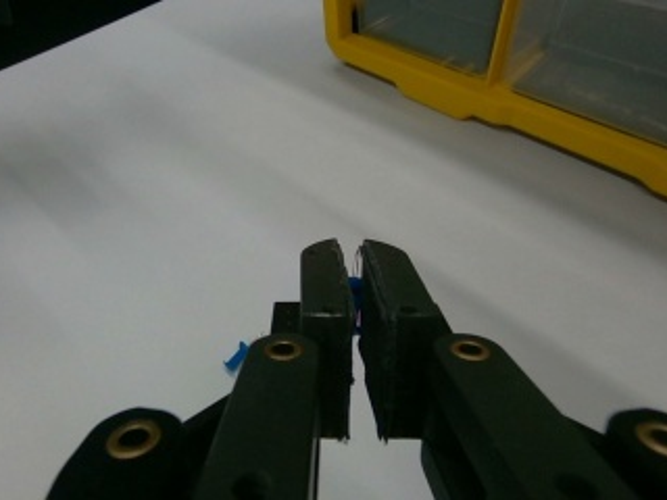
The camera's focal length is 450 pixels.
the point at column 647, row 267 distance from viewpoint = 22.3 cm
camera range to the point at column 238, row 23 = 42.9 cm
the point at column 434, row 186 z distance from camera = 26.8 cm
